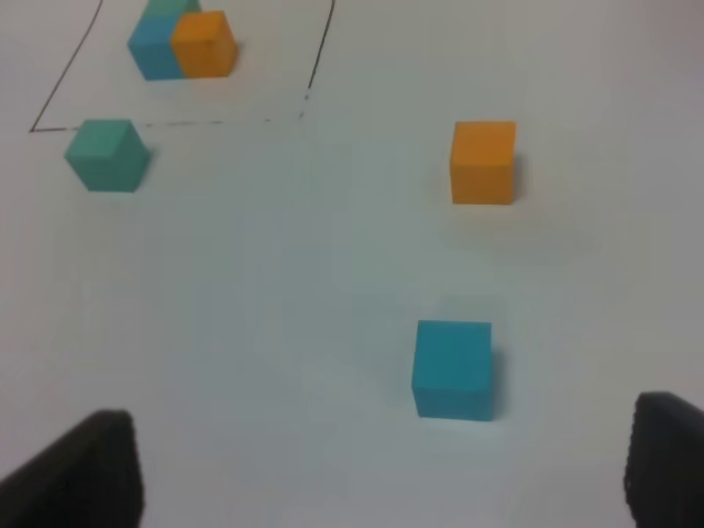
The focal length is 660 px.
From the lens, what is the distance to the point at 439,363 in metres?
0.36

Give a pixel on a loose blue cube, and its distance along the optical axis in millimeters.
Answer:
[453, 369], 353 millimeters

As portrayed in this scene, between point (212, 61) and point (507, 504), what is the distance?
44.5 centimetres

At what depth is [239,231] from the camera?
0.49 m

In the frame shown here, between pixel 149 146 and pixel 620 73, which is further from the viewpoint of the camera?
pixel 149 146

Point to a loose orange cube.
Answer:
(482, 163)

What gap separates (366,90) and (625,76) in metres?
0.20

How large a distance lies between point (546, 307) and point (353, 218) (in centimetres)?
15.2

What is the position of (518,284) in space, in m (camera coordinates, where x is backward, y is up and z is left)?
(-0.422, -0.010, -0.107)

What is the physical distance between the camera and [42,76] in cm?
67.3

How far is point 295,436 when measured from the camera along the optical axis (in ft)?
1.27

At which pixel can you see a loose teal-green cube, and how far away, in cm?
(107,153), 51.1 cm

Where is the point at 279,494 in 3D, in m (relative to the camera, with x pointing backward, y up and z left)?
(-0.368, -0.125, 0.038)

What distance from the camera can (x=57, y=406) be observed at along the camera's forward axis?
43.1cm

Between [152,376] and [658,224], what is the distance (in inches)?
13.39

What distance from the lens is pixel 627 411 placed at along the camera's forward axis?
14.16 inches

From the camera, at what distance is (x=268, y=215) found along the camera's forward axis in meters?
0.50

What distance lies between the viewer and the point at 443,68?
566 millimetres

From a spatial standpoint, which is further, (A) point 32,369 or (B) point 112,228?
(B) point 112,228
